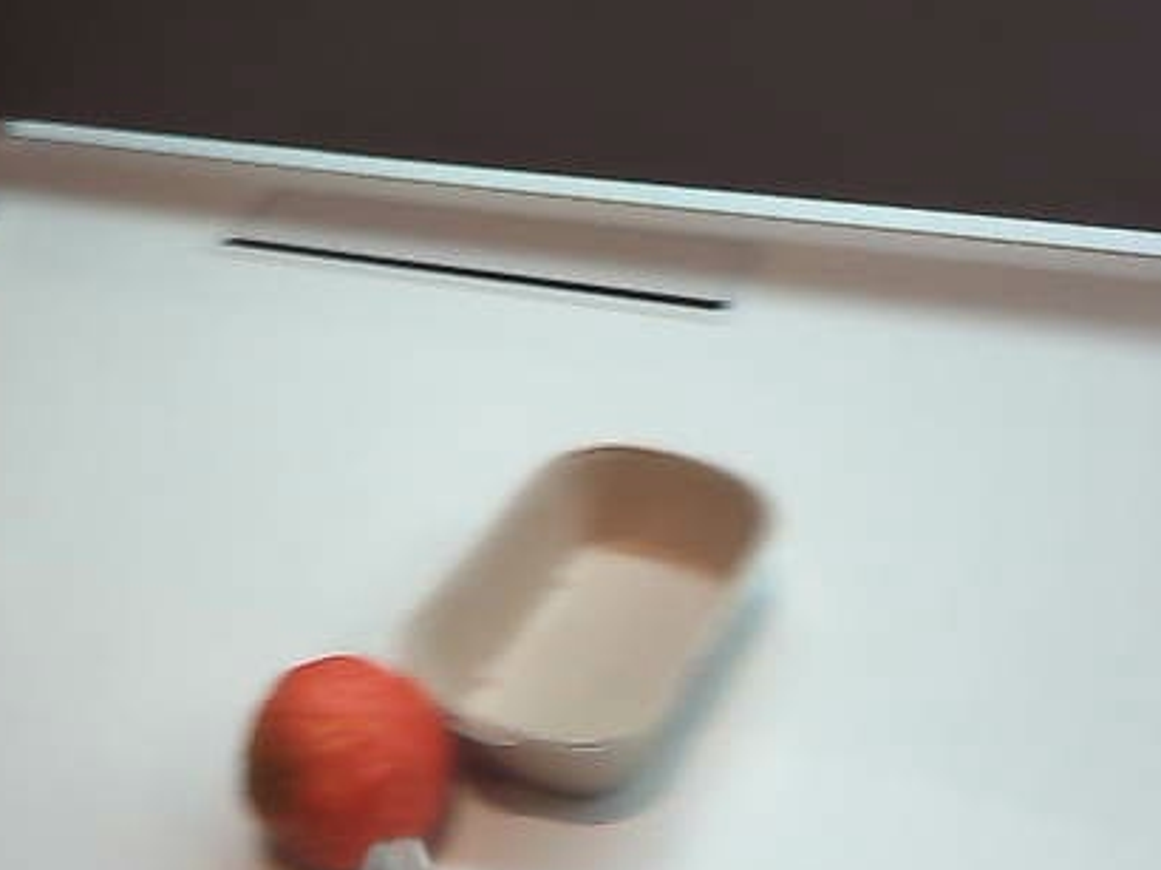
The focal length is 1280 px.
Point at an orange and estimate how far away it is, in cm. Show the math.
Pixel: (349, 763)
Edges: (252, 814), (437, 709)
Span in pixels = √((437 − 252)² + (814 − 709)²) = 213 px
Actual span ≈ 7.4 cm
Distance from the camera = focal length × actual span ÷ span in pixels = 1280 × 7.4 ÷ 213 = 44.5 cm
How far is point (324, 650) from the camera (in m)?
0.576
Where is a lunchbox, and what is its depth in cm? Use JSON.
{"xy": [601, 616], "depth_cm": 57.9}
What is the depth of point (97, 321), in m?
0.852
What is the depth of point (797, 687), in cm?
53.8
